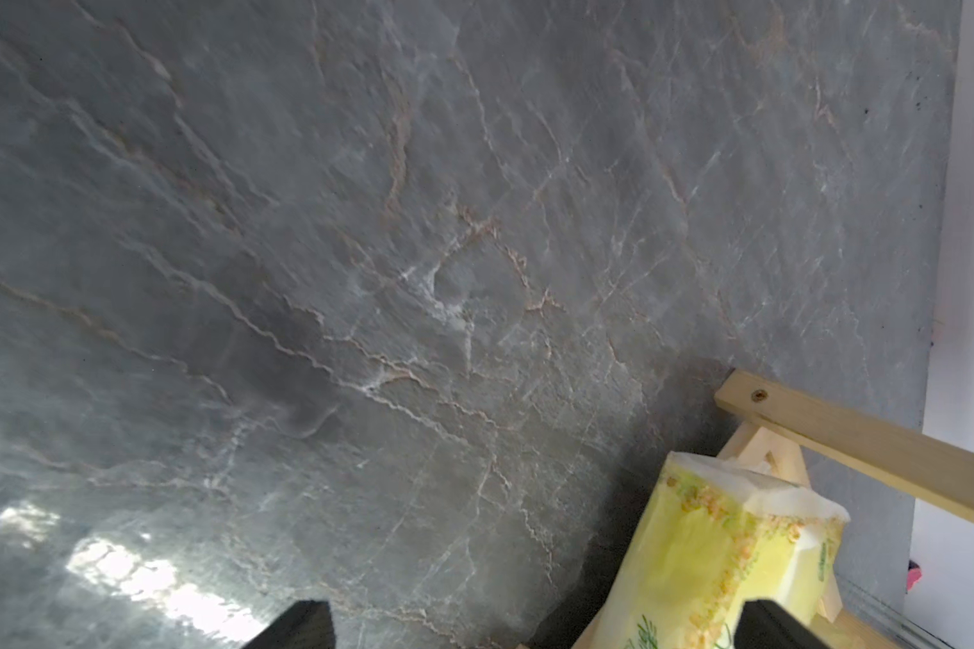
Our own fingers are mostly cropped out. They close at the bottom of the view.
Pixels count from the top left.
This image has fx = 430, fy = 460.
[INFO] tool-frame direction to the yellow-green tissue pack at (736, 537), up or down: down
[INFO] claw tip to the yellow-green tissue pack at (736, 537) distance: 3.7 in
